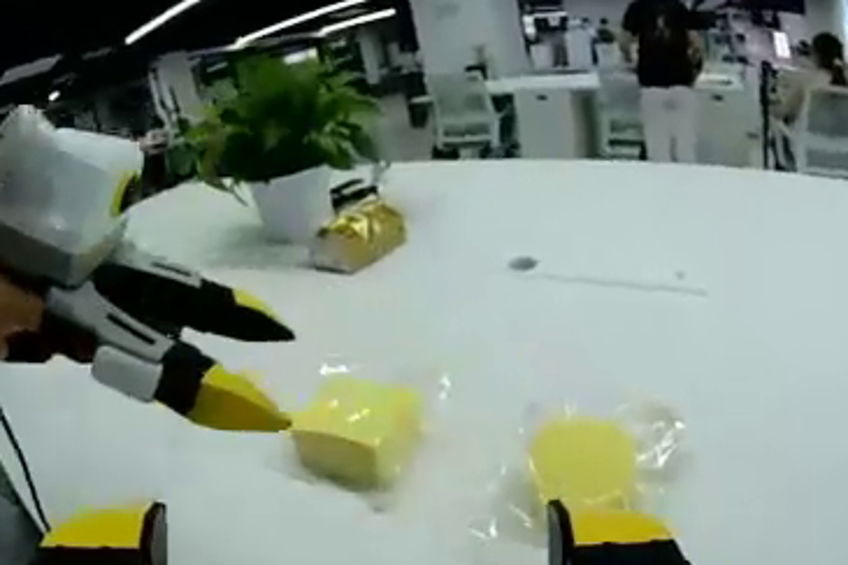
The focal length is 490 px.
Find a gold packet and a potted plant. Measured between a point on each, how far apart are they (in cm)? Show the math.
Gold packet: pixel (365, 231), depth ≈ 72.5 cm
Potted plant: pixel (272, 131), depth ≈ 78.0 cm
Difference across the image ≈ 23.4 cm
Depth difference = 78.0 - 72.5 = 5.5 cm
Straight-line distance = √(difference across the image² + depth difference²) = √(23.4² + 5.5²) = 24.0 cm
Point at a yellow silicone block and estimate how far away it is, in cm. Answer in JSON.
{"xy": [356, 438], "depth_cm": 34.3}
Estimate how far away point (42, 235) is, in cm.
19.1
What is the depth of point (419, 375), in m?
0.463
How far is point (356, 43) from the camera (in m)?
5.157
